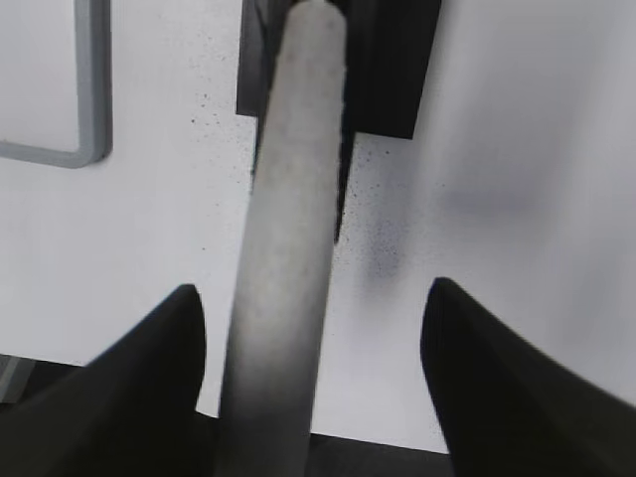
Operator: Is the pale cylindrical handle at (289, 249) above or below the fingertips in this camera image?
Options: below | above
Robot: above
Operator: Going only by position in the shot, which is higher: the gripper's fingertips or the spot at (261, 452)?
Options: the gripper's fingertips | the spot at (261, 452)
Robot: the gripper's fingertips
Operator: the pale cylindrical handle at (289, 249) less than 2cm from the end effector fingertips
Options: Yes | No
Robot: No
